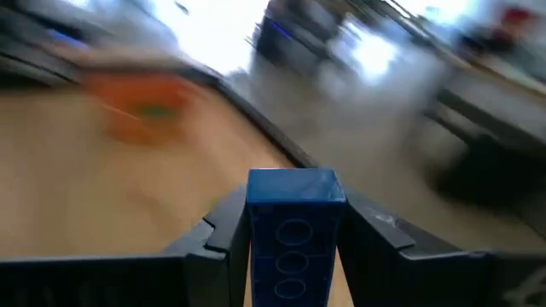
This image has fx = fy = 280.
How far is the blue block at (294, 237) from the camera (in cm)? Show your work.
Actual span ≈ 2.7 cm
Edges: (252, 237), (336, 237)
Apparent span = 336 - 252 = 84 px
Distance from the camera = focal length * actual span / apparent span = 280 * 2.7 / 84 = 9.0 cm
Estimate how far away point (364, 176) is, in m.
2.027
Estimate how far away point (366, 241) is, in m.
0.074
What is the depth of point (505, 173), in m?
2.088
